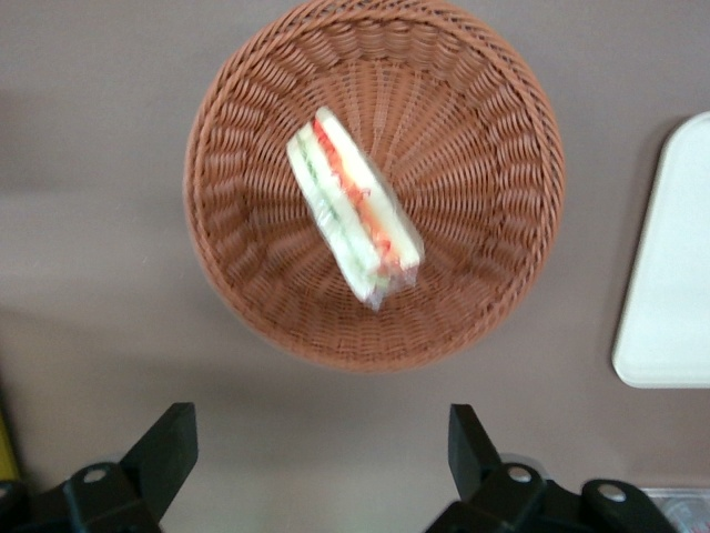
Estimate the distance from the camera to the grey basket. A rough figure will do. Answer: No grey basket in view, so I can't say.
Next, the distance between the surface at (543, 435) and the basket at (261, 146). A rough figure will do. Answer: approximately 42 centimeters
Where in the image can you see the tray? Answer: (671, 279)
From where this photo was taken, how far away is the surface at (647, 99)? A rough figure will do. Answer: approximately 36 centimeters
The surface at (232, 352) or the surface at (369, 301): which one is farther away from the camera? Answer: the surface at (232, 352)
